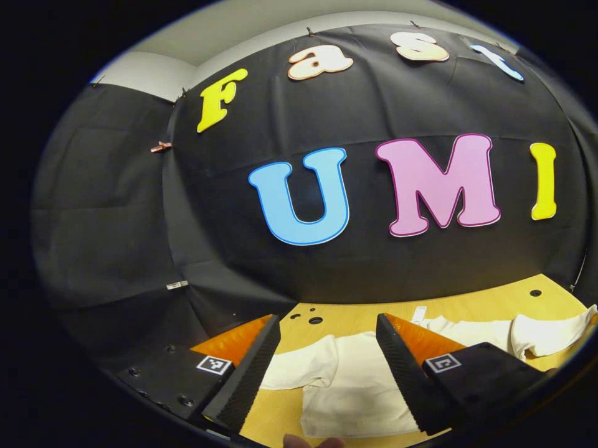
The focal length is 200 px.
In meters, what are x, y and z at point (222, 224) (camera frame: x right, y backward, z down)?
(-0.319, -0.781, 0.000)

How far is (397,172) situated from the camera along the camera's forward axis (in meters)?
0.491

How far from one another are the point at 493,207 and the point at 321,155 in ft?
1.905

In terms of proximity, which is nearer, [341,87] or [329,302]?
[341,87]

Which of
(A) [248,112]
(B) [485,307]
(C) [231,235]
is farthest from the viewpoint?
(C) [231,235]

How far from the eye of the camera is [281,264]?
2.409 feet

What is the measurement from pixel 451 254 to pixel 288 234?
21.57 inches

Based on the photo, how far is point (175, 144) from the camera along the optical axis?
0.781 meters

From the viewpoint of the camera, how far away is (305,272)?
2.322ft

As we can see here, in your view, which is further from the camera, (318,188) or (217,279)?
(217,279)

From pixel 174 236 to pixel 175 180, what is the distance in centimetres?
29.4

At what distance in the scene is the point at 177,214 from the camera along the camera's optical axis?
78.7 cm

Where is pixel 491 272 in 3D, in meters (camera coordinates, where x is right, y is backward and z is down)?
(0.667, -0.432, 0.195)

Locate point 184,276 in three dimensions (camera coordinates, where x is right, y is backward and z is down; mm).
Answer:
(-519, -754, 255)

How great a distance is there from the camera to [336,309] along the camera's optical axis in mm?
693

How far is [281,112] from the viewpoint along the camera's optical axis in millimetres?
582

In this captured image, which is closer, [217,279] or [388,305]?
[388,305]

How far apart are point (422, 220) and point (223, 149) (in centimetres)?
75.6

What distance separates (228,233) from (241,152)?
14.25 inches

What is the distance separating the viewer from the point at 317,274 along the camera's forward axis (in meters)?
0.692

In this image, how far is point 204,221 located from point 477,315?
3.604 ft

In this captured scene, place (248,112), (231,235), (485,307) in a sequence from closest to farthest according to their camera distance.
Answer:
(485,307), (248,112), (231,235)

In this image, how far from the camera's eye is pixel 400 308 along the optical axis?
0.575 metres
